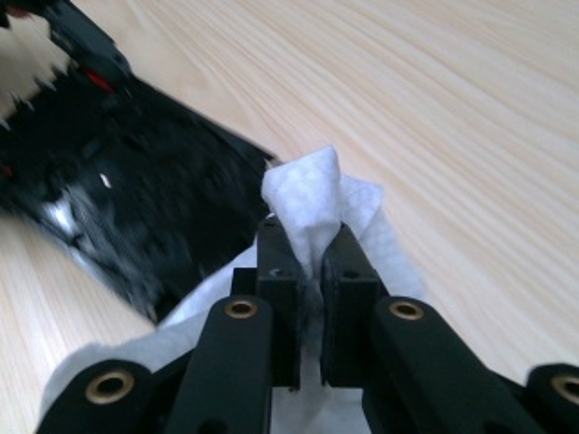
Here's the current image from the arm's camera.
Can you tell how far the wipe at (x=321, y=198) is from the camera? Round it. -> 4 inches
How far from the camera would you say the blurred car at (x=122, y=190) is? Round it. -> 5 inches
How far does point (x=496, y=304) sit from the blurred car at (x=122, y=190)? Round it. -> 5 inches
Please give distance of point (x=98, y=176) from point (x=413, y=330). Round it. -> 5 inches
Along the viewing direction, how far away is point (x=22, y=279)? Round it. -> 6 inches
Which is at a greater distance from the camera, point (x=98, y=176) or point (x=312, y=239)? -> point (x=98, y=176)
